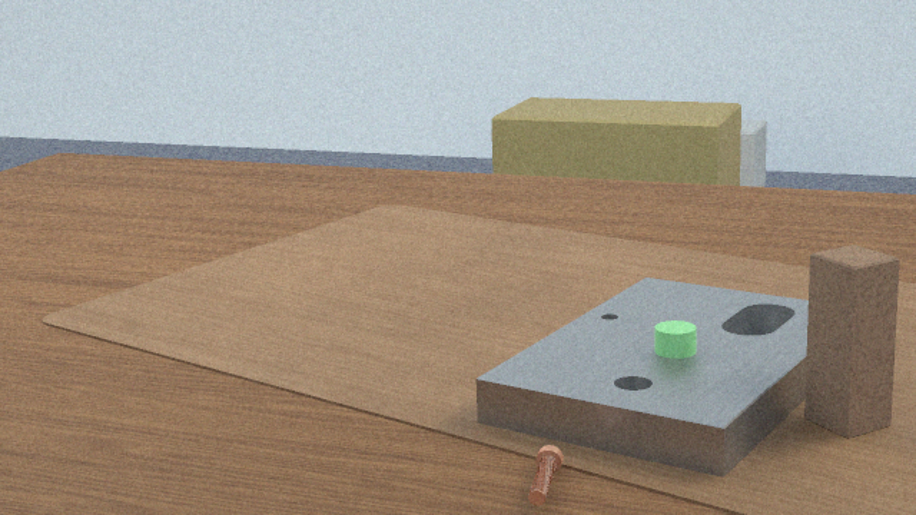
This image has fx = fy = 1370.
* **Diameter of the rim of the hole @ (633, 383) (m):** 0.014 m
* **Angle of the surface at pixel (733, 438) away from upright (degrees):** 0 degrees
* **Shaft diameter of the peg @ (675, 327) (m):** 0.016 m
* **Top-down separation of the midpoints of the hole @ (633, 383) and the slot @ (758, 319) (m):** 0.092 m
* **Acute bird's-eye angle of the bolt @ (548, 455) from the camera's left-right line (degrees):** 78 degrees
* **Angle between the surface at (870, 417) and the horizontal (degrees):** 90 degrees
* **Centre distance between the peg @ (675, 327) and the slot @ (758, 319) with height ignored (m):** 0.054 m
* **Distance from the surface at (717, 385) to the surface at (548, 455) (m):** 0.072 m
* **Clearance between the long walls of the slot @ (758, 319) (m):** 0.023 m
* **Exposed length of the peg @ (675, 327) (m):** 0.010 m
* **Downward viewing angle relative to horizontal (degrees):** 16 degrees
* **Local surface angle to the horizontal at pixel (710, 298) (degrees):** 0 degrees
